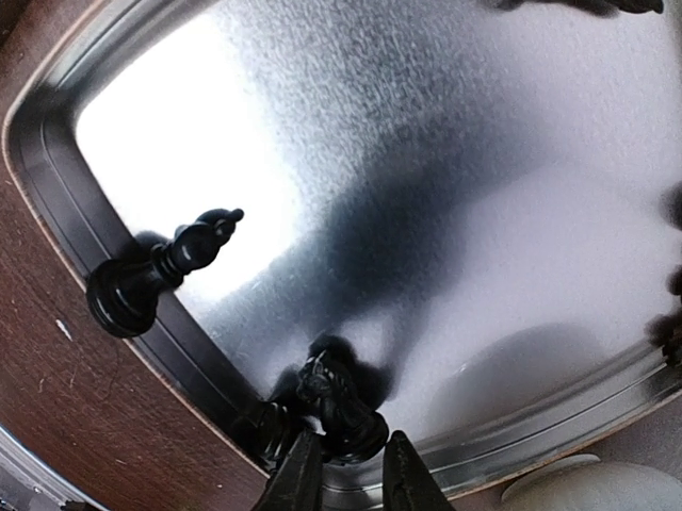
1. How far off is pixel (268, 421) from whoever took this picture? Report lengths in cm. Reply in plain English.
Estimated at 9.7 centimeters.
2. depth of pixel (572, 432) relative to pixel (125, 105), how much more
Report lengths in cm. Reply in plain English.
About 3.4 centimeters further away.
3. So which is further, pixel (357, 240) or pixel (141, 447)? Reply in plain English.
Pixel (141, 447) is more distant.
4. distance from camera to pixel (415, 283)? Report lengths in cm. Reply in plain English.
Roughly 8.3 centimeters.
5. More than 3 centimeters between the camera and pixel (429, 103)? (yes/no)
yes
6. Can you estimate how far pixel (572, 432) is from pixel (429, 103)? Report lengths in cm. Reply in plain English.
About 11.6 centimeters, straight-line.
